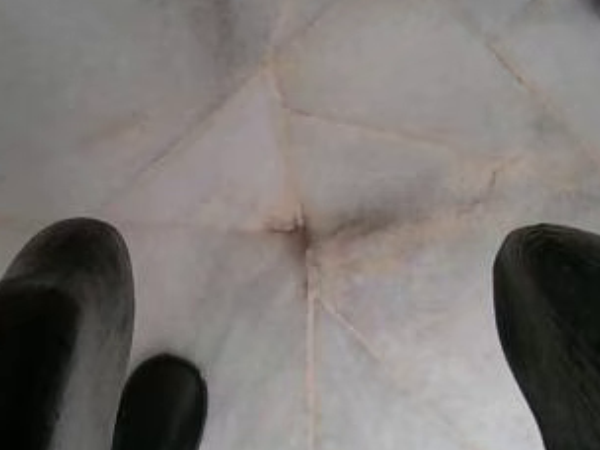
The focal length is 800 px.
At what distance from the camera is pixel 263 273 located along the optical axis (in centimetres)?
64.5

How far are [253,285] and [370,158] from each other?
140mm

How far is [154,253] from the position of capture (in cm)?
63.8

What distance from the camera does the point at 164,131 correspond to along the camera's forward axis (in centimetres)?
64.3

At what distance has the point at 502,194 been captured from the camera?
670mm

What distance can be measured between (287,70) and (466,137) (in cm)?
15.7

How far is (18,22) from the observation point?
24.99 inches

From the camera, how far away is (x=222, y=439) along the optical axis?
636 millimetres

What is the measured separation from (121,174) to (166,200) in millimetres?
43

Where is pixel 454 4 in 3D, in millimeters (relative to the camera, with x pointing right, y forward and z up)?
(127, 673, 183)

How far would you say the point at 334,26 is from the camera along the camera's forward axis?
26.02 inches

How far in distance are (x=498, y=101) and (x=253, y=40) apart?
207mm

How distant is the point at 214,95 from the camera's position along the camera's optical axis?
2.128ft

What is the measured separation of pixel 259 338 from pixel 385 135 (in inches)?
7.67

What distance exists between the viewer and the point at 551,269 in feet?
0.295

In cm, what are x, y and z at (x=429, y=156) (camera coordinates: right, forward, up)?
(10.4, 66.4, 5.6)

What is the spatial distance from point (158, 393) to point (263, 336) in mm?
96

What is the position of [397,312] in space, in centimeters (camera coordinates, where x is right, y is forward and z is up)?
(7.7, 65.5, -7.0)
